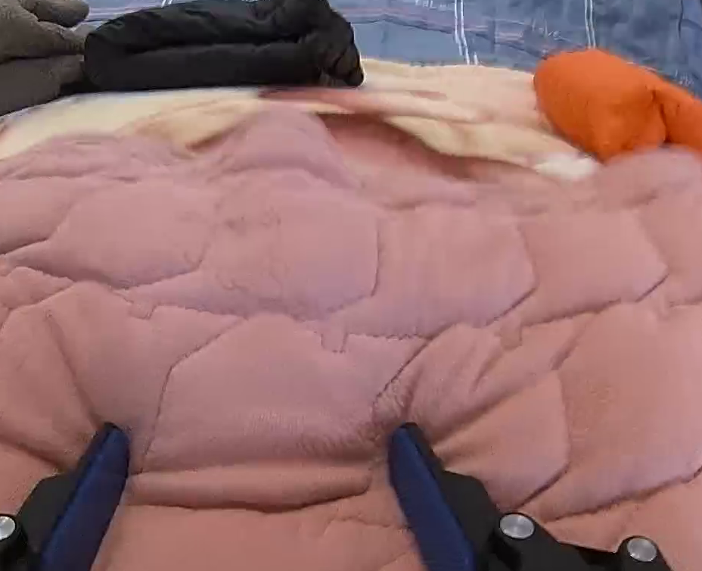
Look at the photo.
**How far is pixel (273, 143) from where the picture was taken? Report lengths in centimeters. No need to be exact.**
That's 16 cm.

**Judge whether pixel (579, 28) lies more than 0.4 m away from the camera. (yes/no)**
yes

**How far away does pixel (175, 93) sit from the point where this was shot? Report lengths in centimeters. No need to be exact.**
About 36 cm.

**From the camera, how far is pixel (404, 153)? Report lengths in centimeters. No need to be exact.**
Around 28 cm.

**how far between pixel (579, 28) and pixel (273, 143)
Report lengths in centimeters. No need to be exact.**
100 cm

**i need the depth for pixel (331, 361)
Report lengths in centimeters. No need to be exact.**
About 11 cm.

